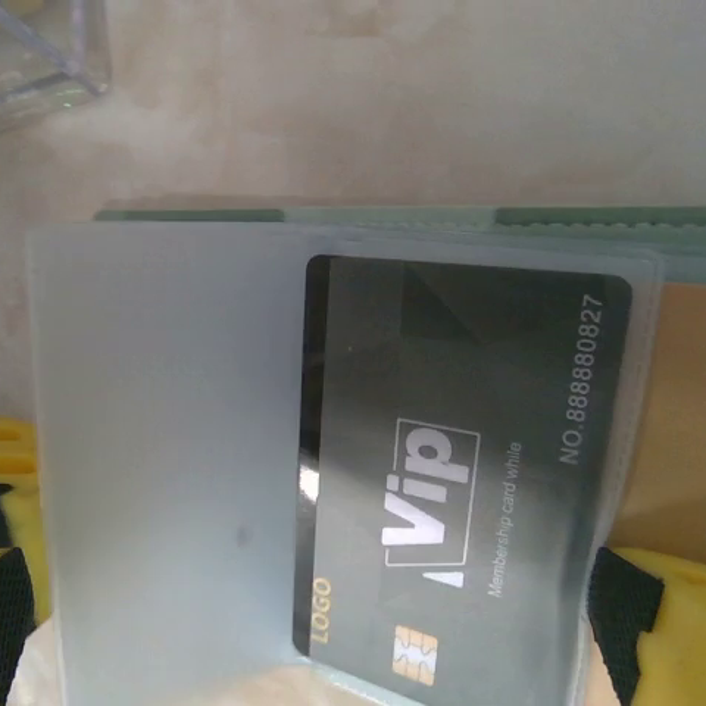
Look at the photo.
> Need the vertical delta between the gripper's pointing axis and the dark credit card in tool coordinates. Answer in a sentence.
Viewed through the wrist-mounted camera, the dark credit card is displaced vertically from the gripper's boresight by 2.8cm up.
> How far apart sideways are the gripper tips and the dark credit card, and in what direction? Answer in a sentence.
To line the gripper up with the dark credit card, it needs to move 2.3cm right.
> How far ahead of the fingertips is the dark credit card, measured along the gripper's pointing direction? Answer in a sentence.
Counting only the direction the gripper points, the dark credit card is ahead of the jaw tips by 1.2cm.
